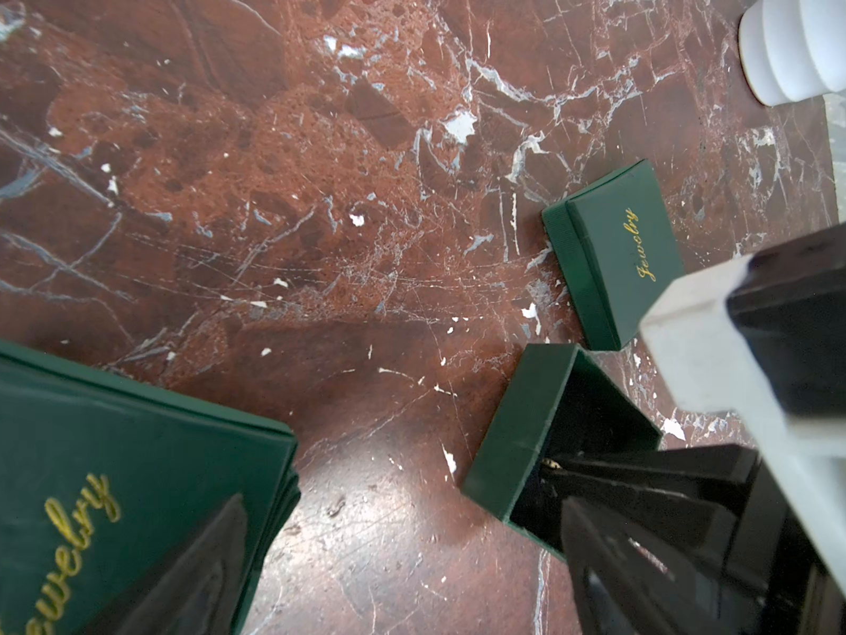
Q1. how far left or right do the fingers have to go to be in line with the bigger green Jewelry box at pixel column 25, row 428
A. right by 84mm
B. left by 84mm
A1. B.

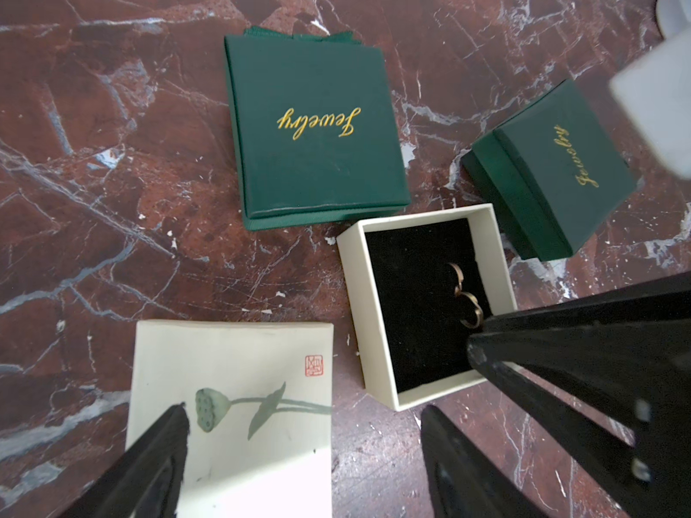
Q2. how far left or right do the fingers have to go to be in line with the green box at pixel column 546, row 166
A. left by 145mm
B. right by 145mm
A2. B.

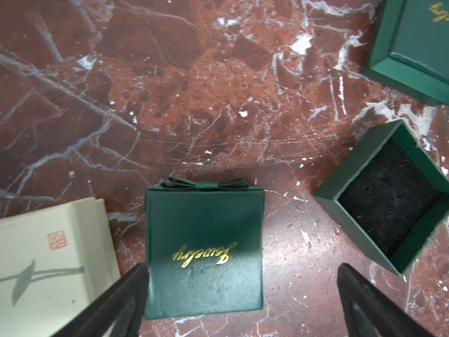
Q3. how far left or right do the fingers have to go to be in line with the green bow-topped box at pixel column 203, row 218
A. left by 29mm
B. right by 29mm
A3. A.

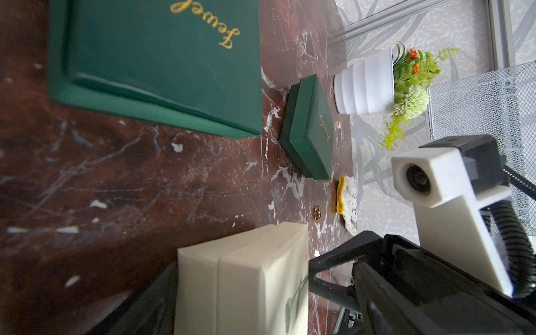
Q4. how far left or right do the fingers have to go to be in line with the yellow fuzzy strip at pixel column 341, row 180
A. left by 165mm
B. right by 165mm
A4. B.

